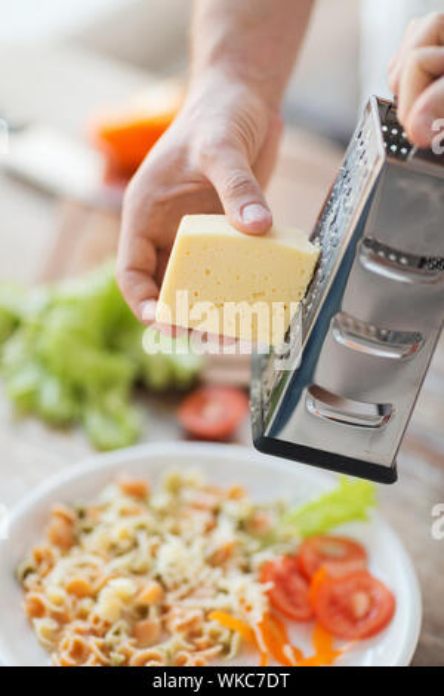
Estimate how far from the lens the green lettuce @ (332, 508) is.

872 millimeters

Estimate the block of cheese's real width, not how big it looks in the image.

78 millimeters

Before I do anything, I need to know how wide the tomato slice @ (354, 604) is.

52 millimeters

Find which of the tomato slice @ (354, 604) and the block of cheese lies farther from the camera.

The tomato slice

